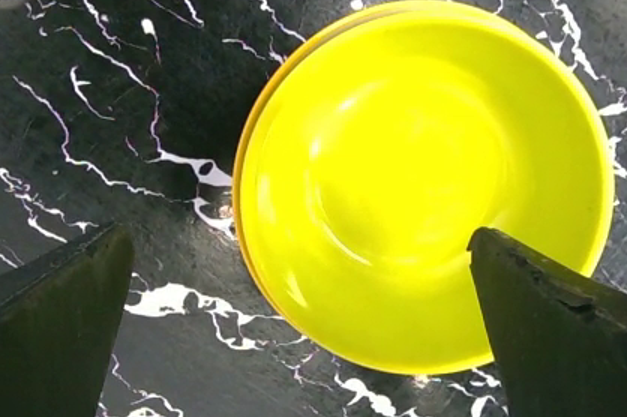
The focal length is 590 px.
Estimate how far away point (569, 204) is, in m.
0.194
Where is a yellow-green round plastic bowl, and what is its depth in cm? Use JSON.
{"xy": [422, 180], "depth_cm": 22.4}
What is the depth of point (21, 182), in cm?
25.5
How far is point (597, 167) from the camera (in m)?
0.179
